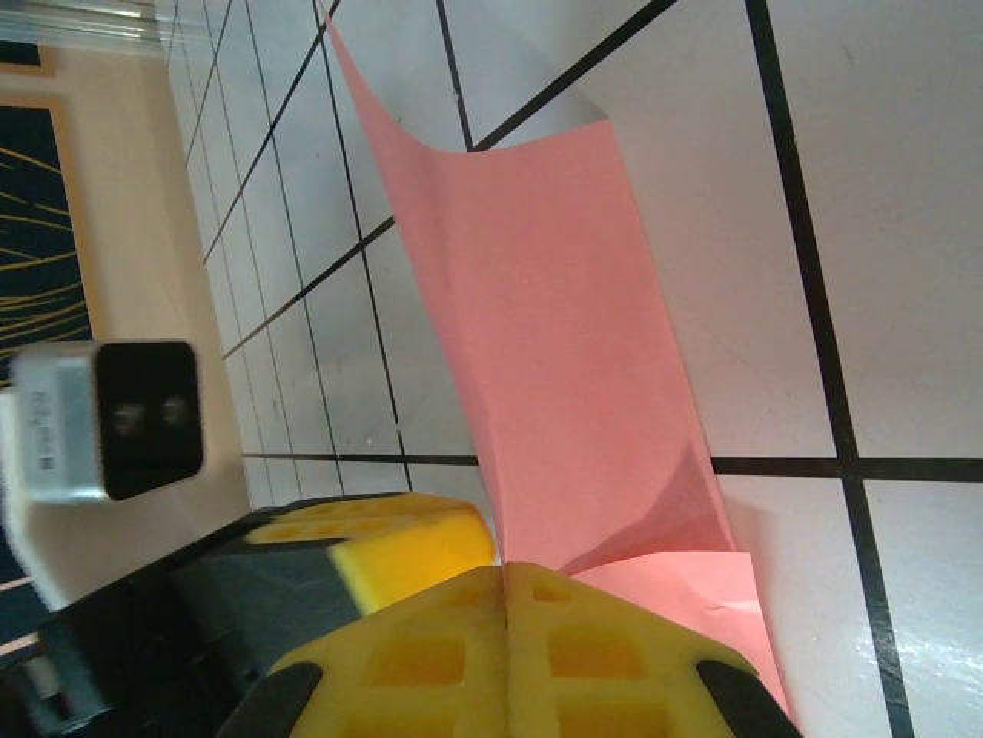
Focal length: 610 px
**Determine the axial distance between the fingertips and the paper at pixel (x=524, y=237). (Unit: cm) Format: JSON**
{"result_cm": 7.9}

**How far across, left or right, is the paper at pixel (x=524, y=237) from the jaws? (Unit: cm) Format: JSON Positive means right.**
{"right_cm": 0.6}

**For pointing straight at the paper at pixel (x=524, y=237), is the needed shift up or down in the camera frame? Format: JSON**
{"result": "up"}

